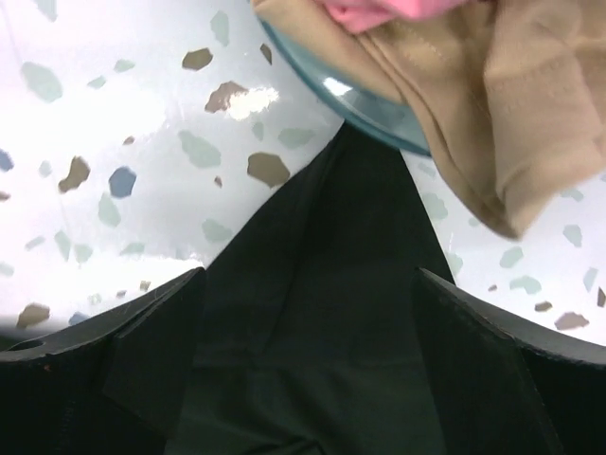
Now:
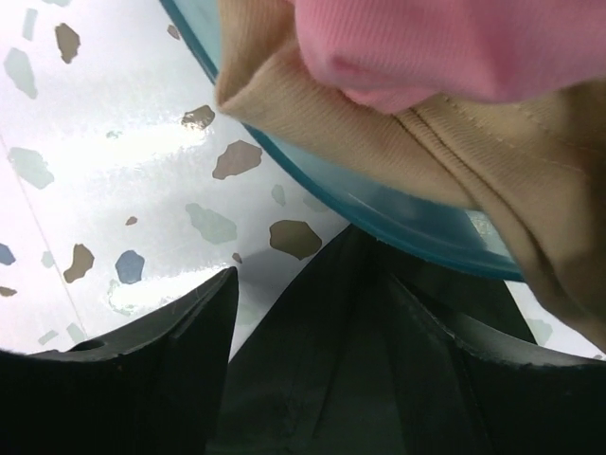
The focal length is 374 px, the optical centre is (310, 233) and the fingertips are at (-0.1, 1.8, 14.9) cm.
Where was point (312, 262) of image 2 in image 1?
[279, 192]
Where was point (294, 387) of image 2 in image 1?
[257, 295]
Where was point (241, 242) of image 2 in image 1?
[223, 168]
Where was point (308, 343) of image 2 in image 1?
[271, 258]
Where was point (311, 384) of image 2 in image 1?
[271, 293]
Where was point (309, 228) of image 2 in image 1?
[280, 162]
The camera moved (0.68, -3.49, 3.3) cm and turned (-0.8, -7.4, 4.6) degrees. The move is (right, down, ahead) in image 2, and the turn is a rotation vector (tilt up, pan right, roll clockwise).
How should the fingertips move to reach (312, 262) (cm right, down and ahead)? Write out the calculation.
Match in image 1: (279, 192)
Lens distortion: small
Corrected for the turn = (279, 192) rotated by (0.8, 7.4, -4.6) degrees = (324, 188)
Shift in y = 188 - 262 = -74 px
Pixels from centre = 188 - 233 = -45 px
Depth = (focal length × move down - pixels from centre × move ahead) / shift = (374 × (-3.49) - (-45) × 3.3) / (-74) = (-1305.26 - (-148.5)) / (-74) = -1156.76 / (-74) = 15.6 cm
Right of the camera = (x - centre x) × depth / focal length = (312 - 310) × 15.6 / 374 = 0.1 cm
Down from the camera = (y - centre y) × depth / focal length = (262 - 233) × 15.6 / 374 = 1.2 cm
Offset = (right, down, depth) - fingertips = (0.1, 1.2, 15.6) - (-0.1, 1.8, 14.9) = (0.2, -0.6, 0.7) cm
Would the fingertips close on that exact spot? maybe
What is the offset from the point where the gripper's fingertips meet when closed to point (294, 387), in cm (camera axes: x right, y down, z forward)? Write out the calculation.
Match in image 1: (257, 295)
Lens distortion: small
Corrected for the turn = (257, 295) rotated by (0.8, 7.4, -4.6) degrees = (311, 291)
Shift in y = 291 - 387 = -96 px
Pixels from centre = 291 - 233 = 58 px
Depth = (focal length × move down - pixels from centre × move ahead) / shift = (374 × (-3.49) - 58 × 3.3) / (-96) = (-1305.26 - 191.4) / (-96) = -1496.66 / (-96) = 15.6 cm
Right of the camera = (x - centre x) × depth / focal length = (294 - 310) × 15.6 / 374 = -0.7 cm
Down from the camera = (y - centre y) × depth / focal length = (387 - 233) × 15.6 / 374 = 6.4 cm
Offset = (right, down, depth) - fingertips = (-0.7, 6.4, 15.6) - (-0.1, 1.8, 14.9) = (-0.6, 4.6, 0.7) cm
Would the fingertips close on that exact spot? no
